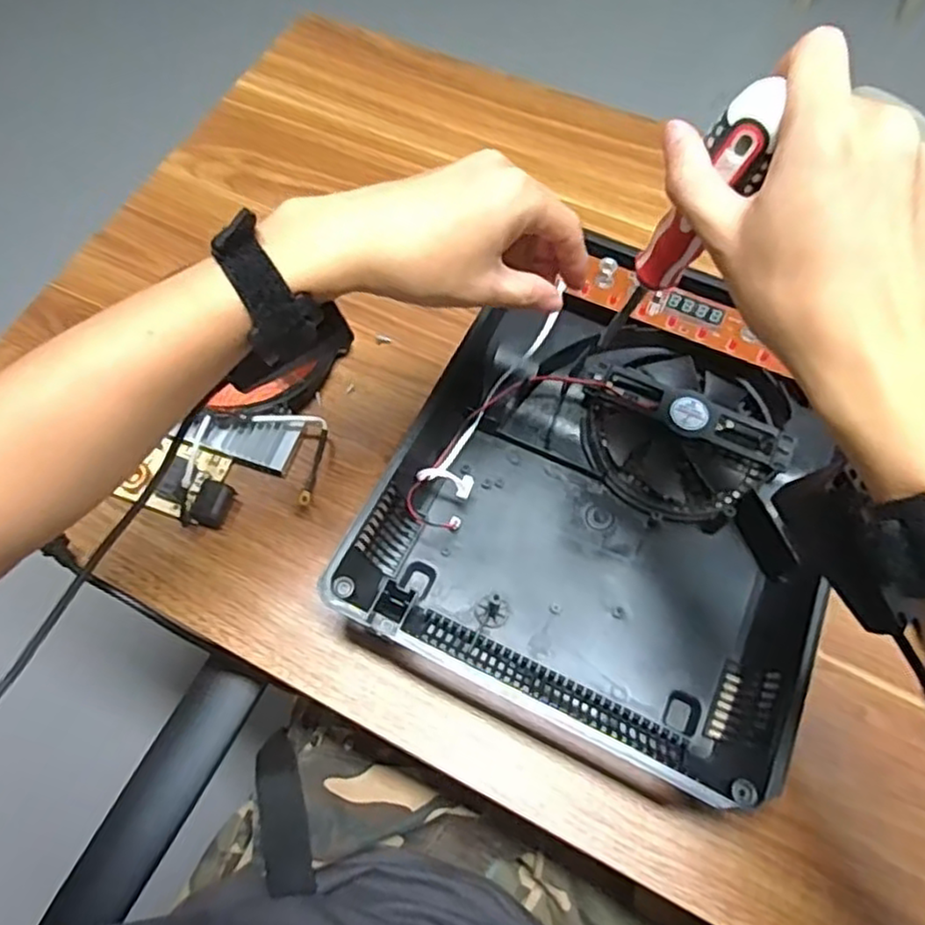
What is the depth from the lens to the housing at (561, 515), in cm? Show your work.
Edges: (340, 545), (786, 781)
Physical size across the line of sight: about 34.0 cm
Apparent size = sqrt((786 - 340)^2 + (781 - 545)^2) = 505 px
Focal length: about 700 px
Depth = focal length * physical size / apparent size = 700 * 34.0 / 505 = 47.1 cm
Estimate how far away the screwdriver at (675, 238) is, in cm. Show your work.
Edges: (755, 81), (603, 348)
Physical size across the line of sight: about 15.2 cm
Apparent size = sqrt((755 - 603)^2 + (348 - 81)^2) = 307 px
Depth = focal length * physical size / apparent size = 700 * 15.2 / 307 = 34.7 cm
